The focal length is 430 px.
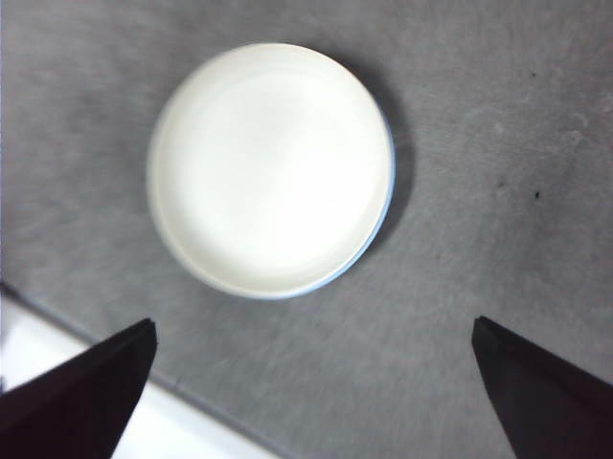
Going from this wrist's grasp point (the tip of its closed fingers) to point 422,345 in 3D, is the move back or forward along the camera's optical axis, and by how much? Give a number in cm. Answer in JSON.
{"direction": "forward", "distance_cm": 19.1}

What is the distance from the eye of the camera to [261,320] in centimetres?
36.5

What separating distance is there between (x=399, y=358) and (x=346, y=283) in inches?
2.68

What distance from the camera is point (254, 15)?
1.314 feet

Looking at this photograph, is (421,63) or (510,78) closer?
(510,78)

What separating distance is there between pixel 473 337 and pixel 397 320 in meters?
0.204

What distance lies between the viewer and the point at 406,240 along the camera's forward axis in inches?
12.87

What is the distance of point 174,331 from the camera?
1.293 ft

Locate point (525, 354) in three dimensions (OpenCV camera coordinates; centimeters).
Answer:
(4.7, 2.8, 9.8)

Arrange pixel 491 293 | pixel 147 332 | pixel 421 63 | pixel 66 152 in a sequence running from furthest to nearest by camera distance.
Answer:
pixel 66 152
pixel 421 63
pixel 491 293
pixel 147 332

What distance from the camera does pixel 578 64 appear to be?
29.8 cm

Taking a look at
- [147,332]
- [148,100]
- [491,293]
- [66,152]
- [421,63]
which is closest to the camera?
[147,332]

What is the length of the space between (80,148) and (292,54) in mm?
262

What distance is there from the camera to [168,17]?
1.428ft

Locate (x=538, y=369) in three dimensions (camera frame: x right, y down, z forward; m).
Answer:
(0.047, 0.030, 0.091)

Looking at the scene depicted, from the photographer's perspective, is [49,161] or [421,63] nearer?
[421,63]

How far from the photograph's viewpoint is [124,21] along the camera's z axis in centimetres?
45.6

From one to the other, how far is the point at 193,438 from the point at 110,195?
247 millimetres

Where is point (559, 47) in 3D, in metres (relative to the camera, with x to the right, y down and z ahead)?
(0.172, -0.127, 0.303)

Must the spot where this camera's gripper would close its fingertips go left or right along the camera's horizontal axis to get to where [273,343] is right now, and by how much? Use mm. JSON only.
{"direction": "left", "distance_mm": 35}

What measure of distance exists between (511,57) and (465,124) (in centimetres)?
5.7

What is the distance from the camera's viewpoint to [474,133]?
0.317m

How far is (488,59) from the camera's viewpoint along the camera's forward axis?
12.58 inches

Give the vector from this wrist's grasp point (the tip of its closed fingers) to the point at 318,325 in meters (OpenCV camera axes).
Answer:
(0.002, 0.049, 0.222)

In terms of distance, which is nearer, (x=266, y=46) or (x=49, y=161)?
(x=266, y=46)

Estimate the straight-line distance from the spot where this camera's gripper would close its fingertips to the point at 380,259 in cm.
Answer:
21.6

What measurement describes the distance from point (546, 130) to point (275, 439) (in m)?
0.308
